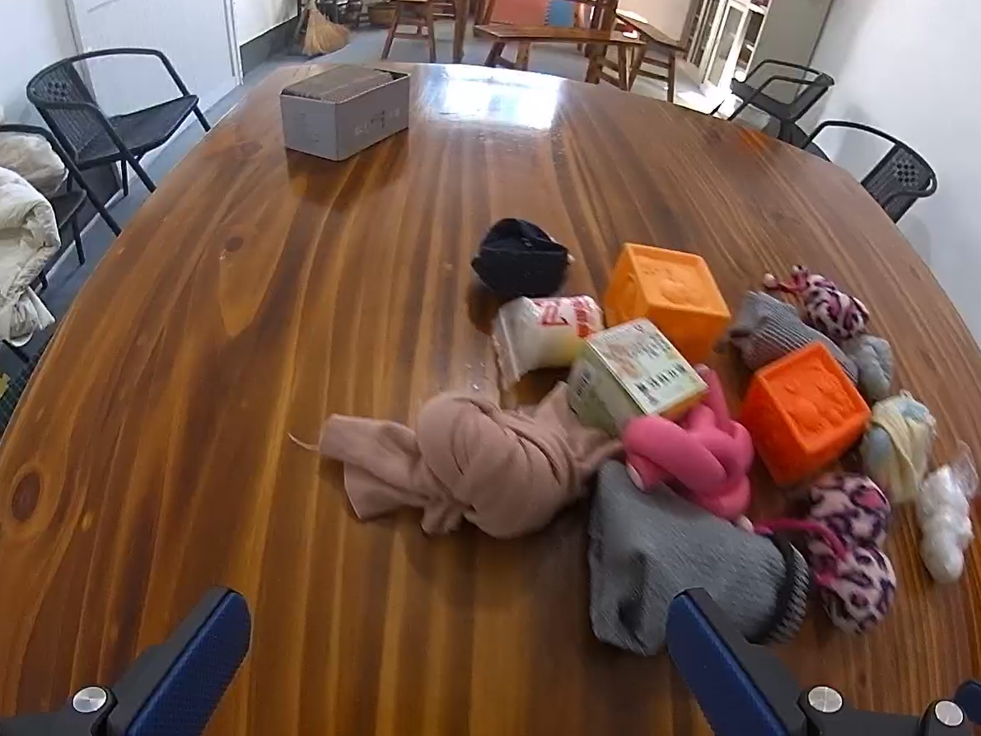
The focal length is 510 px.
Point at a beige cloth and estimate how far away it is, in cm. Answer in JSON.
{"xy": [506, 470], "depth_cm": 20.5}
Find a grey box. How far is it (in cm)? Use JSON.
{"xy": [336, 113], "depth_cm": 35.1}
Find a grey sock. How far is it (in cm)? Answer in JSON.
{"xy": [656, 548], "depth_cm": 18.6}
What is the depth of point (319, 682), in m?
0.19
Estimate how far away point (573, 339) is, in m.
0.26
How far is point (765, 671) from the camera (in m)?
0.07
